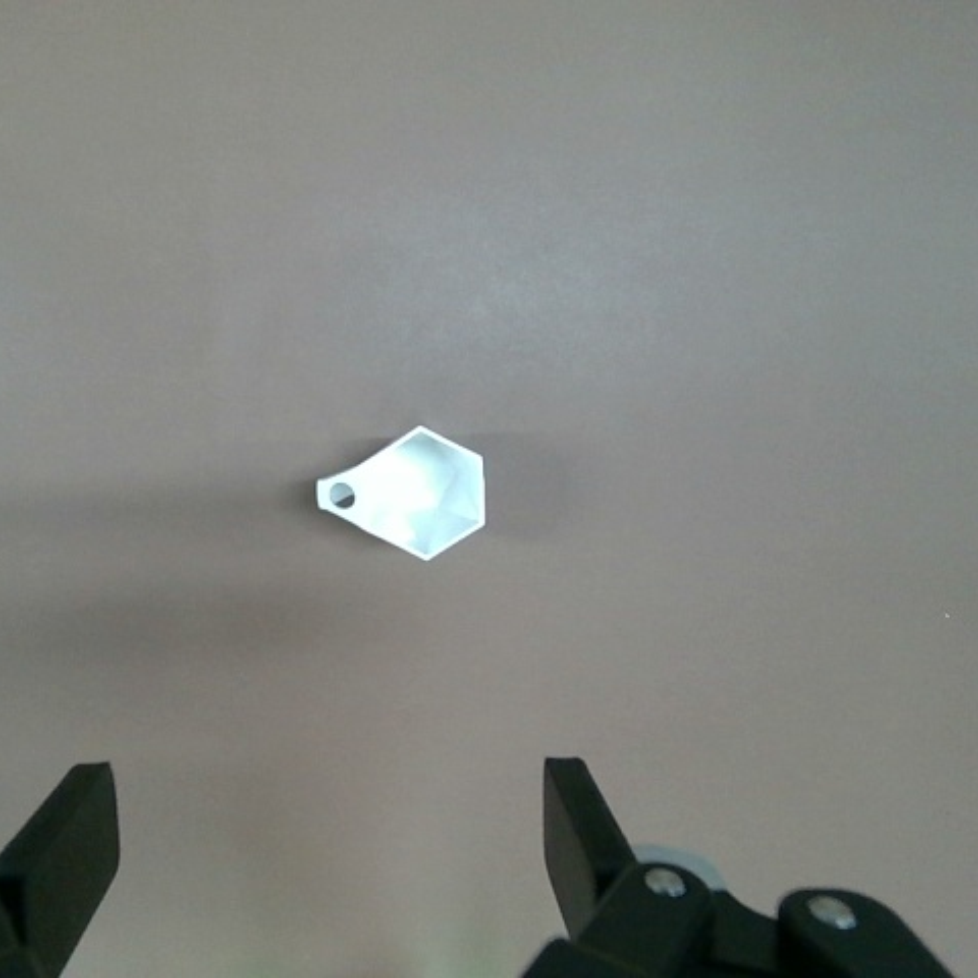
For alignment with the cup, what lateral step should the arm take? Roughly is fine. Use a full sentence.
Seen from the wrist camera, the cup is offset from the fingertips by 4 centimeters right.
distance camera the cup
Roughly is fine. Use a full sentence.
Along the camera's viewing axis, the cup is 56 centimeters out.
